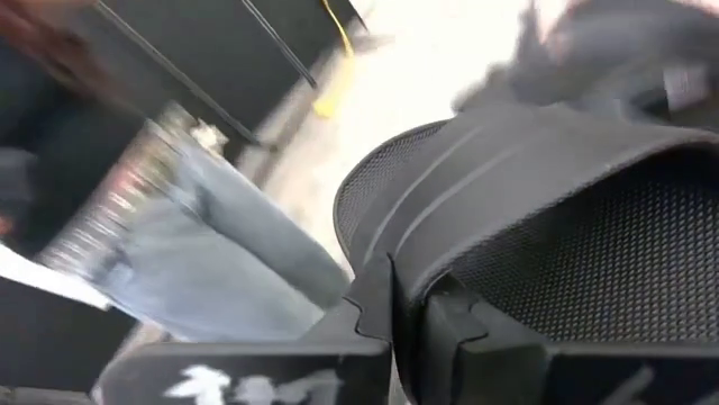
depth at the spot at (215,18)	1.99 metres
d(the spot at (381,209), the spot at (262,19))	2.36 metres
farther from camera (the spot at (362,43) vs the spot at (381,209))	the spot at (362,43)
